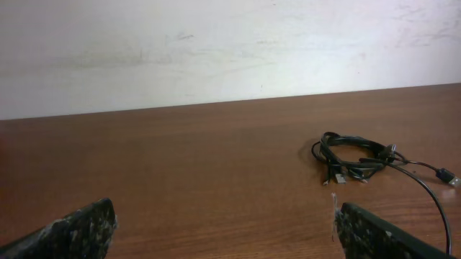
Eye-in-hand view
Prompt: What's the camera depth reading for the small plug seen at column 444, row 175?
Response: 0.327 m

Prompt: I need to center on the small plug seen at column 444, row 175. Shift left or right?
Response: right

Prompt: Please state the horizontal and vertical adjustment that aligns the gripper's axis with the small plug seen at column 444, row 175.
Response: 0.302 m right; 0.130 m down

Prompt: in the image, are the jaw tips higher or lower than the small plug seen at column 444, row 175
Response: lower

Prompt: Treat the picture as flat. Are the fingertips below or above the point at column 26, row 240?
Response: above

